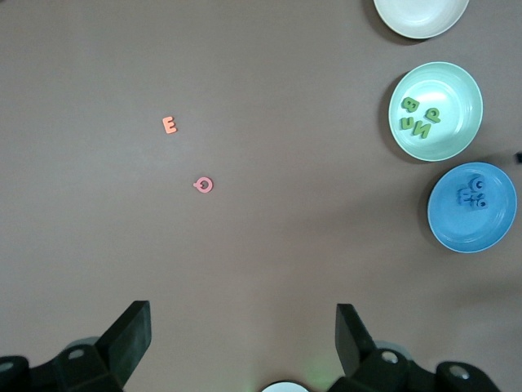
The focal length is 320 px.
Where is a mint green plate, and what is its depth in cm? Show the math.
Position in the image: (441, 114)
Edge pixels: (435, 62), (435, 160)
Span in pixels = 160 - 62 = 98 px
Physical span ~ 19.7 cm
Distance from the camera = focal length * physical span / span in pixels = 320 * 19.7 / 98 = 64.3 cm
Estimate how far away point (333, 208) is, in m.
0.685
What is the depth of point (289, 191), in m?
0.675
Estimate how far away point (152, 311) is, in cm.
69.7
